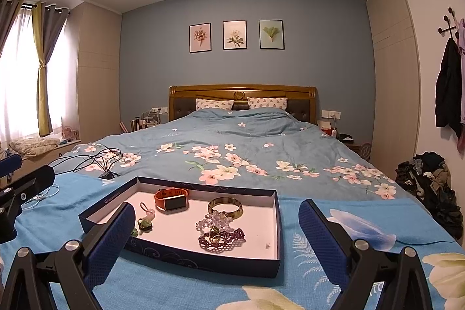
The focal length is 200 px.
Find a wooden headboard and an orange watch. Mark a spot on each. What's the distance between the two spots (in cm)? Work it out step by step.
Wooden headboard: pixel (242, 97), depth ≈ 225.8 cm
Orange watch: pixel (171, 199), depth ≈ 34.6 cm
Offset across the image ≈ 77.7 cm
Depth offset = 225.8 − 34.6 = 191.2 cm
Straight-line distance = √(offset across the image² + depth offset²) = √(77.7² + 191.2²) = 206.4 cm
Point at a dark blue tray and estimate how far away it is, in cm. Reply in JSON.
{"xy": [201, 260], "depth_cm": 20.7}
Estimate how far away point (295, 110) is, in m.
2.096
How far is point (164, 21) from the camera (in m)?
2.364
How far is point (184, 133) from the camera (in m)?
1.280
